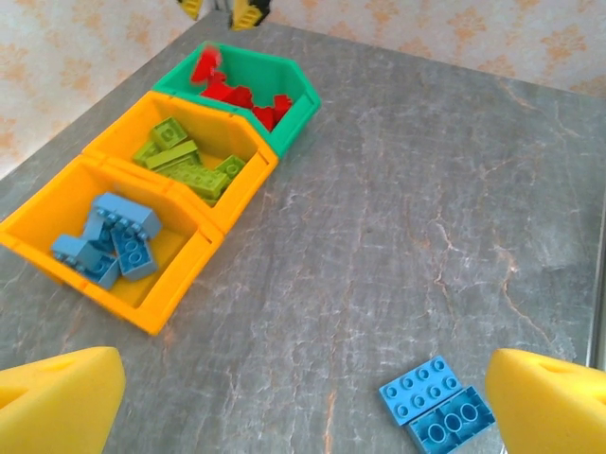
Find the depth of the loose blue lego at x=437, y=406. Roughly is fine.
Answer: The depth is 301 millimetres.
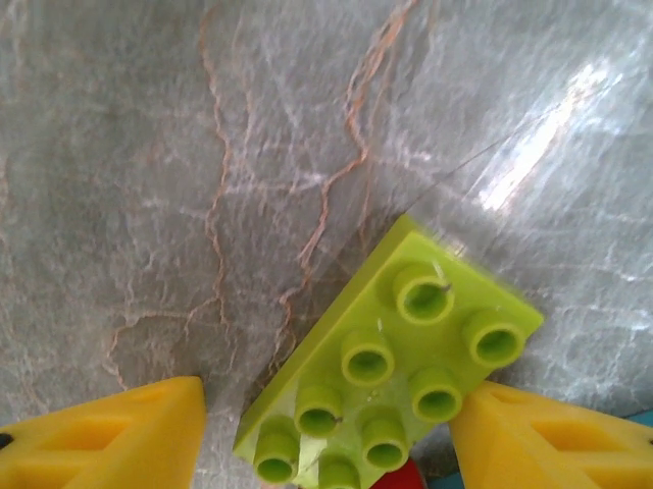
Find the depth of point x=644, y=207. Roughly is fine.
Answer: The depth is 74 millimetres.
